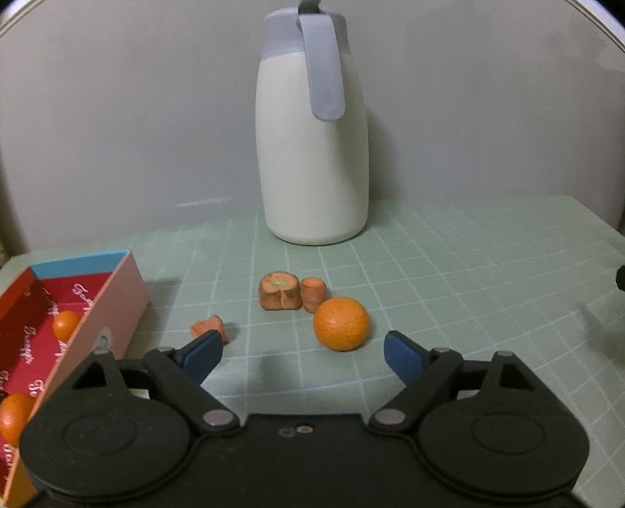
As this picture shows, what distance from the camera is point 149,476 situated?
0.121 feet

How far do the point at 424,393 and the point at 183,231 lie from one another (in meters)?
0.418

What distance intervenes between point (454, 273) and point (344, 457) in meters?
0.265

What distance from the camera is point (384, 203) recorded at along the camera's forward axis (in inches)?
17.68

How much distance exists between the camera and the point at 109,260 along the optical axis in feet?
0.759

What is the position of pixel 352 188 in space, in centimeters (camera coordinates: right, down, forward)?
(5.0, -8.3, 30.5)

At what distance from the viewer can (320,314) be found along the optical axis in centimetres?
19.5

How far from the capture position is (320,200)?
11.79 inches

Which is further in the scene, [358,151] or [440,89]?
[440,89]

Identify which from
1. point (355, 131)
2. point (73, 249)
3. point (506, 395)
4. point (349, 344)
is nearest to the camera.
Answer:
point (506, 395)

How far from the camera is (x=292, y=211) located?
0.313 m

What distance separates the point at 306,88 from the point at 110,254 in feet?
0.790

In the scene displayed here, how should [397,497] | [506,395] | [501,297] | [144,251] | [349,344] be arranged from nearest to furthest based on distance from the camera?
[397,497] → [506,395] → [349,344] → [501,297] → [144,251]

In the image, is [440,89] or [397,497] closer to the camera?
[397,497]

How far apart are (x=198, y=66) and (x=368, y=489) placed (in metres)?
0.482

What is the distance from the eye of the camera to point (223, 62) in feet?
1.115

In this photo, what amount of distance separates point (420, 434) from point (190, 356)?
0.296 feet

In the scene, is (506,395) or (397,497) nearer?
(397,497)

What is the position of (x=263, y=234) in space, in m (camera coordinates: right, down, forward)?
(-0.056, -0.040, 0.375)

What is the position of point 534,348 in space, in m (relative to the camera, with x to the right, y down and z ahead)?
(0.180, 0.065, 0.171)

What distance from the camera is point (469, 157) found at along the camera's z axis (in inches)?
17.33

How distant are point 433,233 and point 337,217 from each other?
0.134 m

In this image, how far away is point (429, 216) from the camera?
39.3 cm
